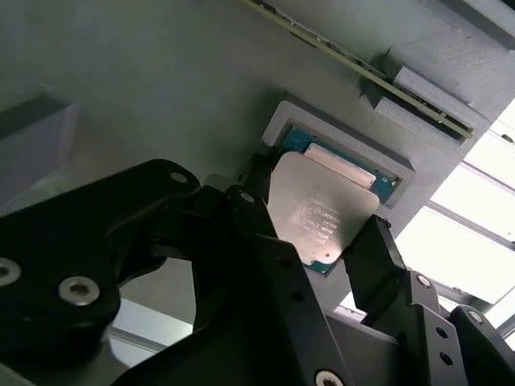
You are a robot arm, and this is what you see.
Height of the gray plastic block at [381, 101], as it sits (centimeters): 3
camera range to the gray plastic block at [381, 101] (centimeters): 12
